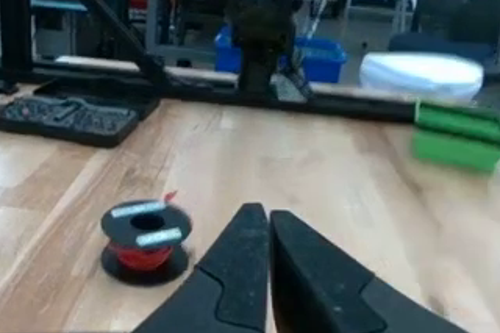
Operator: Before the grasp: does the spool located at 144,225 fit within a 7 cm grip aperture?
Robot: Yep.
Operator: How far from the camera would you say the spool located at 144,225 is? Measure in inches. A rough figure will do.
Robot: 15 in.
